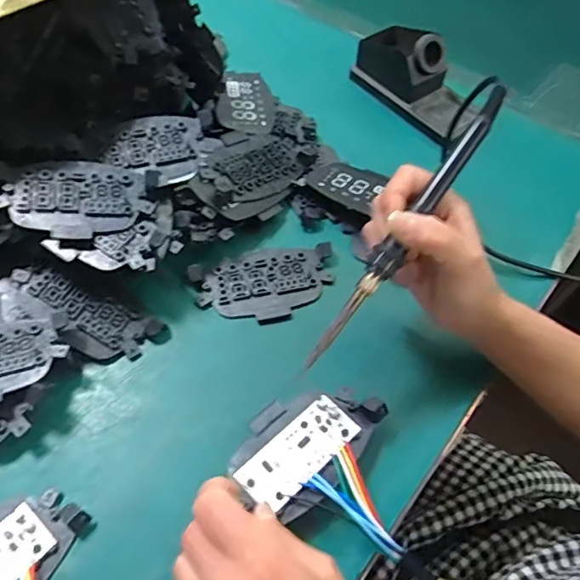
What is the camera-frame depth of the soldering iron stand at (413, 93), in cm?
55.4
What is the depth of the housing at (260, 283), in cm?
43.6
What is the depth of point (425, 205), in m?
0.319
